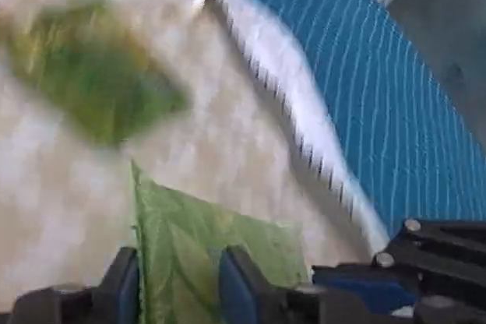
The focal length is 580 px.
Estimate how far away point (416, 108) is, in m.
0.477
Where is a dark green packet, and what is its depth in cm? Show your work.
Pixel: (76, 54)
Opposite edges: (39, 14), (141, 131)
Span in the image = √((141 - 39)² + (131 - 14)²) = 155 px
True span ≈ 6.4 cm
Distance = focal length × true span / span in the image = 580 × 6.4 / 155 = 23.9 cm
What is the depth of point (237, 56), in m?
0.338
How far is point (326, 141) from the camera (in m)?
0.317
